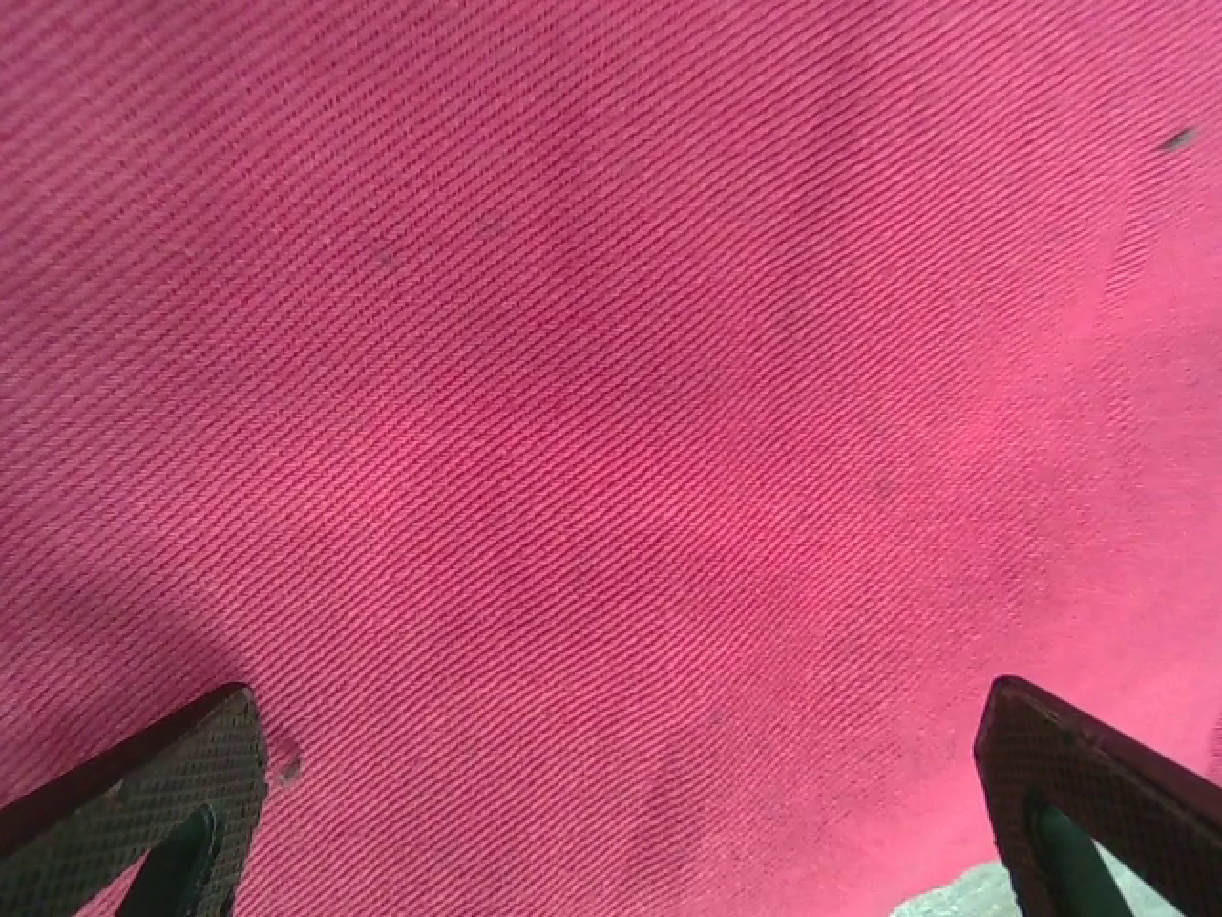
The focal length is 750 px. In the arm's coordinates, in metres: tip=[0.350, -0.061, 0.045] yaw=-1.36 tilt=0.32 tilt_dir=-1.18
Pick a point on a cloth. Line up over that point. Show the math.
Cloth: pixel (611, 384)
Going straight down, the gripper lands at: (587, 651)
Error right in the picture ~ 0.006 m
Error up in the picture ~ 0.039 m
Picture right, in the arm's axes = (cos(yaw), sin(yaw)) = (cos(-1.36), sin(-1.36)) = (0.209, -0.978)
Picture up, in the arm's axes = (-sin(yaw), cos(yaw)) = (0.978, 0.209)
Move = error right * picture right + error up * picture up = 0.006 * (0.209, -0.978) + 0.039 * (0.978, 0.209) = (0.039, 0.002) m
Goal = tip + move = (0.350, -0.061) + (0.039, 0.002) = (0.389, -0.059) m
Length of the move = sqrt(0.039**2 + 0.002**2) = 0.039 m
Lined up before moving (within 0.02 m)? 0.039 >= 0.02, so no
